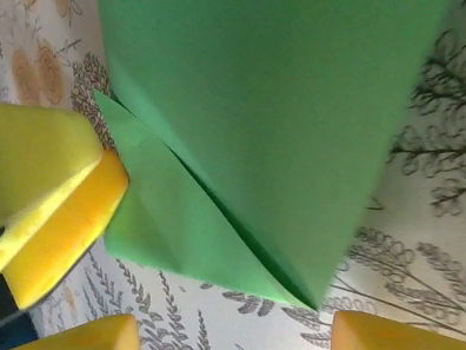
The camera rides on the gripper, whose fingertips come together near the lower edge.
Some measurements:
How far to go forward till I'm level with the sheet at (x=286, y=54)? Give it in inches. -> Close to 1.0 inches.
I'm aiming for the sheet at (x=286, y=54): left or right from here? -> I'm going with right.
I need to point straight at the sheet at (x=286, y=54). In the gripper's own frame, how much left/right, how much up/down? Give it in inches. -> You'd move 0.4 inches right and 2.0 inches up.
